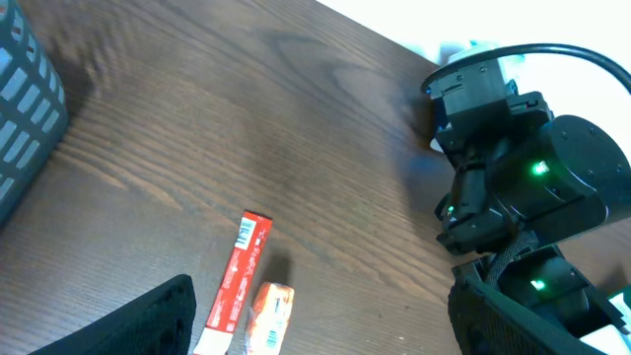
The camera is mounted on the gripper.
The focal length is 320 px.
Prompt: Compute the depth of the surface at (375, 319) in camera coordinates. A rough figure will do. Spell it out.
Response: Three hundred seventy-eight millimetres.

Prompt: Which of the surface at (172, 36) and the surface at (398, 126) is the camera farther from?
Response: The surface at (398, 126).

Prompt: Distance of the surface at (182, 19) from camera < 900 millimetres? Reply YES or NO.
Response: YES.

